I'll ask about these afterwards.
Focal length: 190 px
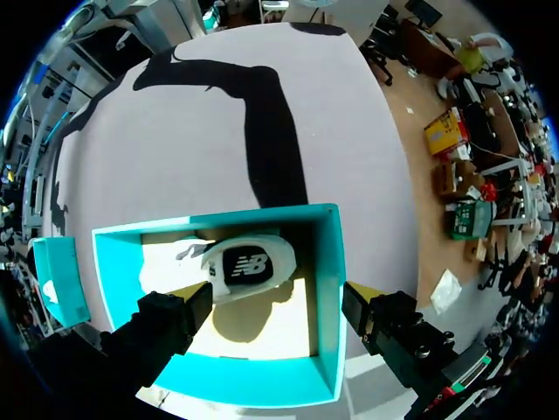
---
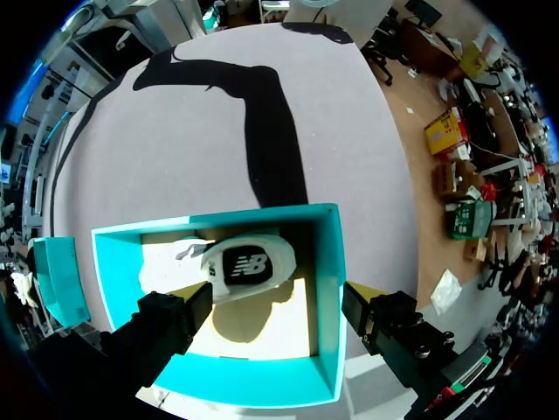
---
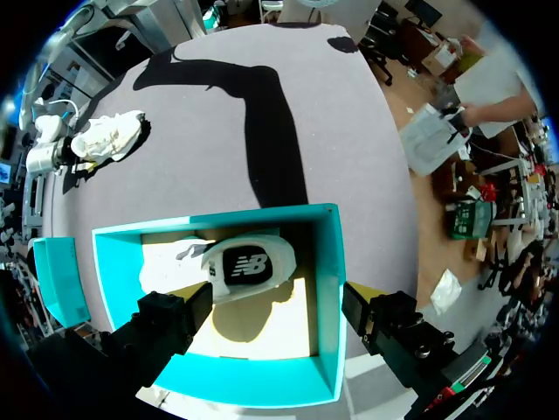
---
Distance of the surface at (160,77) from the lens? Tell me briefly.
Approximately 35.8cm.
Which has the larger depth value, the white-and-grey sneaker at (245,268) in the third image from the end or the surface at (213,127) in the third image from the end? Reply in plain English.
Farther: the surface at (213,127) in the third image from the end
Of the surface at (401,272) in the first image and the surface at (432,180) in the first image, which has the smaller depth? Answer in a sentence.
Pretty sure it's the surface at (401,272) in the first image.
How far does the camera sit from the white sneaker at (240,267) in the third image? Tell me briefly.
Maybe 26.9cm.
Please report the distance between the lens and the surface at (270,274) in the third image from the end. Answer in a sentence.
I'd estimate 26.3cm.
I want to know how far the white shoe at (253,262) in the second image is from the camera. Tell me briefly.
Looks like 26.8cm.
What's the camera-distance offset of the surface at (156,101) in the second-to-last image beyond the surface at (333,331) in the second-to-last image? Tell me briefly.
About 15.2cm further away.
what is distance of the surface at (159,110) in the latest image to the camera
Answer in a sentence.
Its depth is about 34.8cm.
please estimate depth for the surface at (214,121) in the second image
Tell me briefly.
About 33.9cm from the camera.
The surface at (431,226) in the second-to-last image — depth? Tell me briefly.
104.2cm.
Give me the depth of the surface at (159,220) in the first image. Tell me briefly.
Close to 18.4cm.
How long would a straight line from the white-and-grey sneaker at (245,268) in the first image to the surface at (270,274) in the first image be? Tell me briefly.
3.8cm or so.
